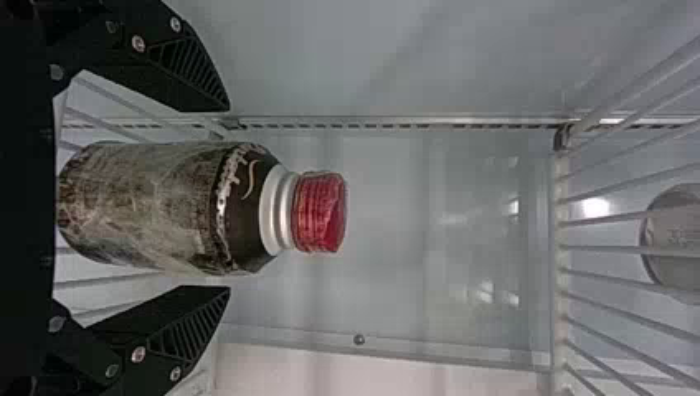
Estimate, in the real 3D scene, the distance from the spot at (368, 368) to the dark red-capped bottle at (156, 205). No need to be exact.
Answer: The straight-line distance between the spot at (368, 368) and the dark red-capped bottle at (156, 205) is 215 millimetres.
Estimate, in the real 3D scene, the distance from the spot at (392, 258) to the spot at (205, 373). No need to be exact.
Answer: The straight-line distance between the spot at (392, 258) and the spot at (205, 373) is 182 millimetres.
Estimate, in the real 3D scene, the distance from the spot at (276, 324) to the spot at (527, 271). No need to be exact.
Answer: The straight-line distance between the spot at (276, 324) and the spot at (527, 271) is 219 millimetres.
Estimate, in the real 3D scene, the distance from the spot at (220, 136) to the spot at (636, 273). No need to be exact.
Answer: The straight-line distance between the spot at (220, 136) and the spot at (636, 273) is 360 millimetres.
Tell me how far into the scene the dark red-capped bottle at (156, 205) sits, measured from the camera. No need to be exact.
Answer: The dark red-capped bottle at (156, 205) appears at a camera distance of 149 millimetres.
